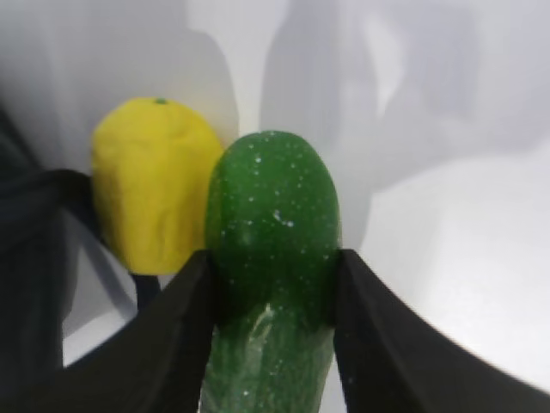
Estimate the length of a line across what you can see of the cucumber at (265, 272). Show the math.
Real span ≈ 3.0 cm
Edge pixels: (217, 271), (333, 274)
Span in the image = sqrt((333 - 217)^2 + (274 - 271)^2) = 116 px
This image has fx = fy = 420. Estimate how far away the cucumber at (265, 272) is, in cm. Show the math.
Distance from the camera = focal length * real span / span in the image = 420 * 3.0 / 116 = 10.9 cm
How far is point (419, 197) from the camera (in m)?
0.123
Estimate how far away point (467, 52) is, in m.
0.103
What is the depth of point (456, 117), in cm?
11.0
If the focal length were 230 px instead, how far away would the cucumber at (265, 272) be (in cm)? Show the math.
Distance from the camera = focal length * real span / span in the image = 230 * 3.0 / 116 = 5.9 cm
